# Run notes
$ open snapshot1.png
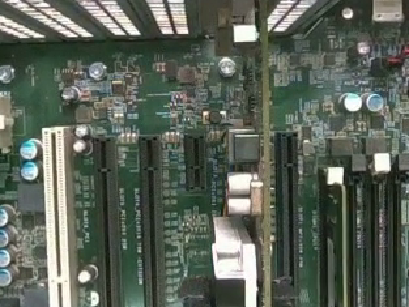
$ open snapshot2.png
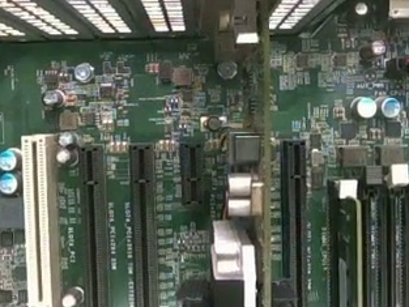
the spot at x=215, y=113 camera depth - 21.1 centimeters
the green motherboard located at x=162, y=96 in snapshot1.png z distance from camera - 23.3 centimeters
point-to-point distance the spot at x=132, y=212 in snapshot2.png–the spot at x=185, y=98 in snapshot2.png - 5.1 centimeters
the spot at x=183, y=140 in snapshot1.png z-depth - 23.2 centimeters
